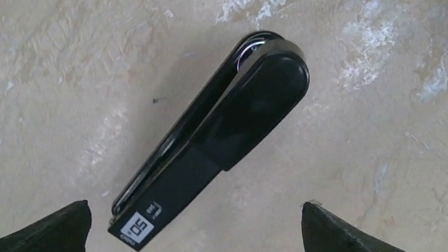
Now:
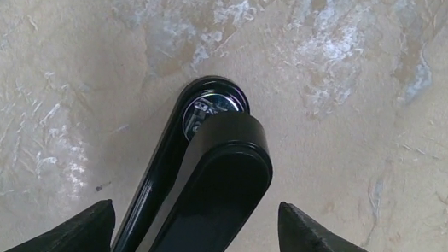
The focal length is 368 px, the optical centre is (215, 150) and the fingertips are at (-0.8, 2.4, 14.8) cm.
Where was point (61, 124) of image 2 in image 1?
[143, 38]
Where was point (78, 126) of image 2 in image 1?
[155, 43]
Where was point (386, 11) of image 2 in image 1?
[420, 16]
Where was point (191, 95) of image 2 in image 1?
[250, 40]
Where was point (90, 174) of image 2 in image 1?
[151, 87]
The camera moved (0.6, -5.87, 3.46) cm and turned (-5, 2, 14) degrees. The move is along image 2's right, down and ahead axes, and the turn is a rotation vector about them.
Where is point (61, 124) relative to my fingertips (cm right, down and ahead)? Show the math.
Same point in image 1: (143, 38)
Lens distortion: small
Corrected for the turn = (143, 38) rotated by (5, -2, -14) degrees = (97, 24)
Shift in y = 24 − 124 = -100 px
Pixels from centre = 24 − 150 = -126 px
Depth = (focal length × move down − pixels from centre × move ahead) / shift = (368 × (-5.87) − (-126) × 3.46) / (-100) = (-2160.16 − (-435.96)) / (-100) = -1724.2 / (-100) = 17.2 cm
Right of the camera = (x − centre x) × depth / focal length = (61 − 215) × 17.2 / 368 = -7.2 cm
Down from the camera = (y − centre y) × depth / focal length = (124 − 150) × 17.2 / 368 = -1.2 cm
From the fingertips = (right, down, depth) − fingertips = (-7.2, -1.2, 17.2) − (-0.8, 2.4, 14.8) = (-6.4, -3.6, 2.4) cm
Between the fingers? no
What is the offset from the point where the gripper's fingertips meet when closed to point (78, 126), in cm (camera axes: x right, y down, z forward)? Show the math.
Same point in image 1: (155, 43)
Lens distortion: small
Corrected for the turn = (155, 43) rotated by (5, -2, -14) degrees = (111, 27)
Shift in y = 27 − 126 = -99 px
Pixels from centre = 27 − 150 = -123 px
Depth = (focal length × move down − pixels from centre × move ahead) / shift = (368 × (-5.87) − (-123) × 3.46) / (-99) = (-2160.16 − (-425.58)) / (-99) = -1734.58 / (-99) = 17.5 cm
Right of the camera = (x − centre x) × depth / focal length = (78 − 215) × 17.5 / 368 = -6.5 cm
Down from the camera = (y − centre y) × depth / focal length = (126 − 150) × 17.5 / 368 = -1.1 cm
From the fingertips = (right, down, depth) − fingertips = (-6.5, -1.1, 17.5) − (-0.8, 2.4, 14.8) = (-5.7, -3.5, 2.7) cm
Between the fingers? no
